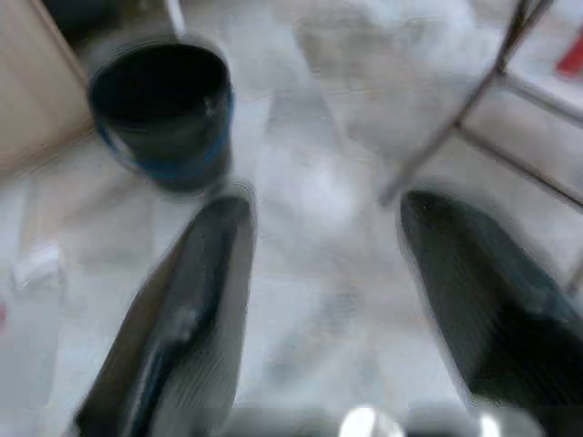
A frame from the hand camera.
Looking at this photo, what's the depth of the spot at (308, 389) (centimetres)?
The camera is 74.9 centimeters from the spot at (308, 389).
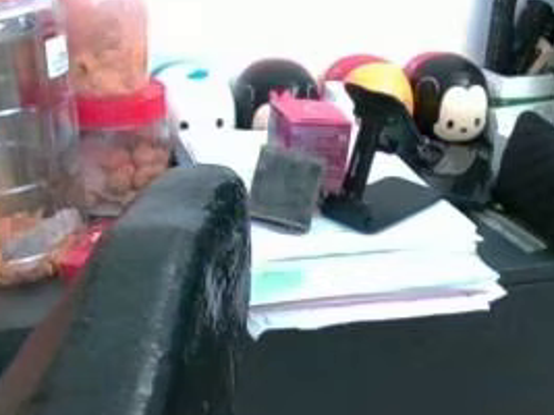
Looking at this photo, what's the depth of the spot at (140, 7) (centimetres)?
The camera is 81.3 centimeters from the spot at (140, 7).
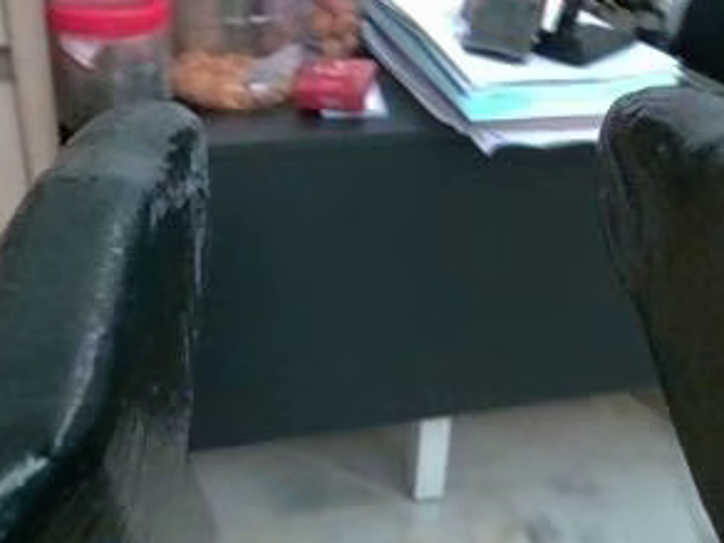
Looking at this photo, what's the depth of the spot at (643, 296) (centimetres)?
The camera is 9.5 centimeters from the spot at (643, 296).
